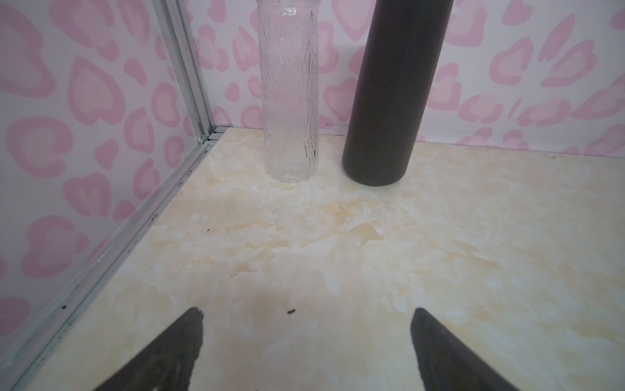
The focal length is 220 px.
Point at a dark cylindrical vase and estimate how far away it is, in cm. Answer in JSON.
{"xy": [409, 23], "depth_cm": 20.8}
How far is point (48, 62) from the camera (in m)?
0.23
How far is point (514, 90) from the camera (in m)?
0.37
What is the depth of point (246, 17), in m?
0.36
